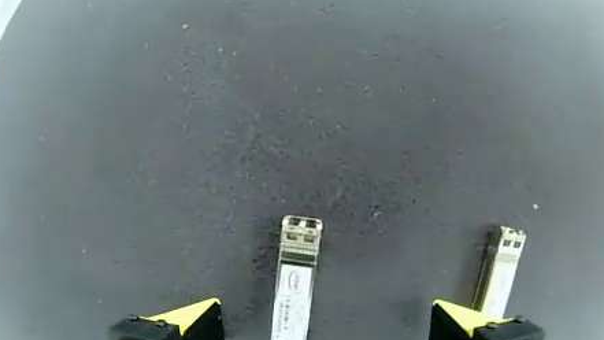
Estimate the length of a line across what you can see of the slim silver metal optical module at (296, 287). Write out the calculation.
Actual span ~ 1.3 cm
Edges: (276, 285), (311, 289)
Span in pixels = sqrt((311 - 276)**2 + (289 - 285)**2) = 35 px
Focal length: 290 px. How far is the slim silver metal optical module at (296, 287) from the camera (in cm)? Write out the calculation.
Depth = focal length * actual span / span in pixels = 290 * 1.3 / 35 = 10.8 cm
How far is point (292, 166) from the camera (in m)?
0.108
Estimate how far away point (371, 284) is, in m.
0.107
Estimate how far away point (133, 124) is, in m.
0.107
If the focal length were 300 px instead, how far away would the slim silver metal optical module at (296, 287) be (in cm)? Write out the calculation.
Depth = focal length * actual span / span in pixels = 300 * 1.3 / 35 = 11.1 cm
